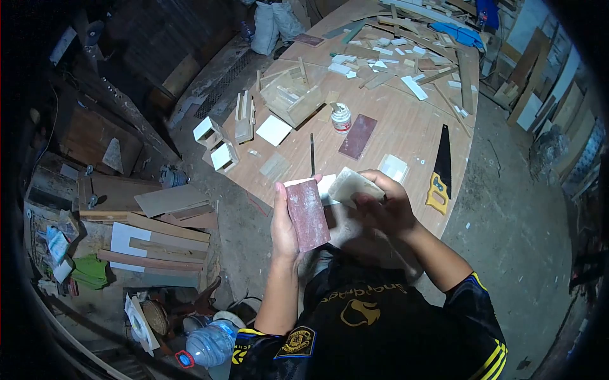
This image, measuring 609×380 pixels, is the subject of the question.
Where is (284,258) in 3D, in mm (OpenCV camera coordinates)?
(-47, 95, 288)

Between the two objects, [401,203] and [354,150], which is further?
[354,150]

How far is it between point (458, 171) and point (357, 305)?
0.726 m

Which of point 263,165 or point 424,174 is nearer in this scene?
point 424,174

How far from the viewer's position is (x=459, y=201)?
1325 millimetres

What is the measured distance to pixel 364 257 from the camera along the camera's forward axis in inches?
27.13

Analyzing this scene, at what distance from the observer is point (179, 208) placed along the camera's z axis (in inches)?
57.94

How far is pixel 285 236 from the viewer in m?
0.272

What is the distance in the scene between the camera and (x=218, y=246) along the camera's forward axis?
1.650 m

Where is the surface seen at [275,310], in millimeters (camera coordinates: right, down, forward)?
(-74, 211, 311)

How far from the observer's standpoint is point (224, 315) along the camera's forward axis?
1014 millimetres

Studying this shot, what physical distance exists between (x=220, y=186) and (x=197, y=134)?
1.087m

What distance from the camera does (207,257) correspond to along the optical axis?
1.627 m

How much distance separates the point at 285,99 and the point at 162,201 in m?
1.514

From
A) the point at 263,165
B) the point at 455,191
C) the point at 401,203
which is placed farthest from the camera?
the point at 263,165

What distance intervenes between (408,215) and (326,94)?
82.9cm

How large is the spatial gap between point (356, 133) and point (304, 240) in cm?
62.8

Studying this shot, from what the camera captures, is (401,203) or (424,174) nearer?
(401,203)

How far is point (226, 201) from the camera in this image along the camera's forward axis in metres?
1.727

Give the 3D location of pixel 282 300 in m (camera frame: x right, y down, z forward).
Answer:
(-0.057, 0.183, 0.308)

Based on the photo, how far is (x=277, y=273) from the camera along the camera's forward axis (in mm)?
292

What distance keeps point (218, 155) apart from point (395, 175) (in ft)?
2.597

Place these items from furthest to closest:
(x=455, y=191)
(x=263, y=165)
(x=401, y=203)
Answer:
(x=263, y=165), (x=455, y=191), (x=401, y=203)
